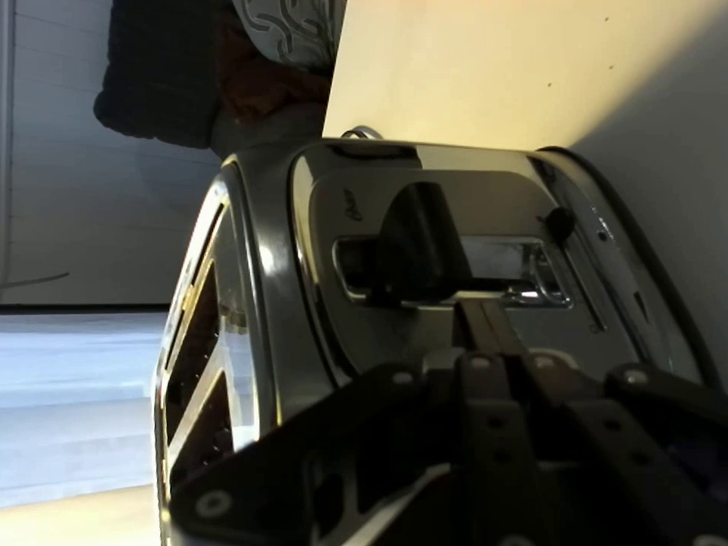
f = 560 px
Tell me the distance between the spot at pixel column 92, row 424 and the lever seen at column 427, row 239. Report lengths in feet.

3.7

hey which is further back, the lever seen at column 427, row 239 or the spot at pixel column 92, row 424

spot at pixel column 92, row 424

Depth of the spot at pixel column 39, row 212 minus depth of the spot at pixel column 244, row 177, in feet?

5.0

Report the depth value at the spot at pixel column 199, row 82. Report lengths in feet.

5.1

I'm trying to tell which is farther from the camera, the spot at pixel column 133, row 280 or the spot at pixel column 130, row 112.

spot at pixel column 133, row 280

From this vantage point, how far off is the spot at pixel column 98, row 166, in feet?

5.8

The spot at pixel column 130, row 112 is how far from the spot at pixel column 133, row 280, in feet?

2.0

